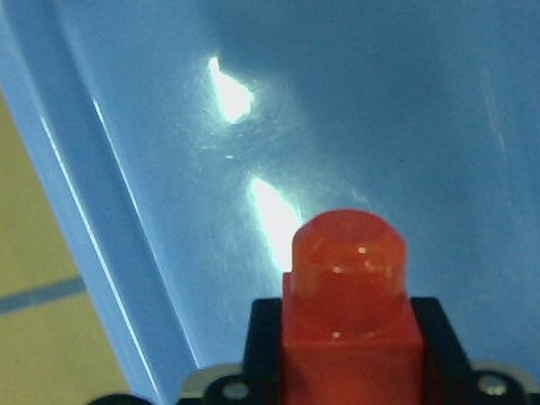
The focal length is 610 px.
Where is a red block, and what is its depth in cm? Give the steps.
Location: (347, 318)
Edge pixels: (280, 319), (416, 319)
Apparent size = 416 − 280 = 136 px
Real size ≈ 3.0 cm
Distance = focal length × real size / apparent size = 610 × 3.0 / 136 = 13.5 cm
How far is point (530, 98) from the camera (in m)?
0.291
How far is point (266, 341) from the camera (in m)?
0.134
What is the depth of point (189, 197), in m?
0.298
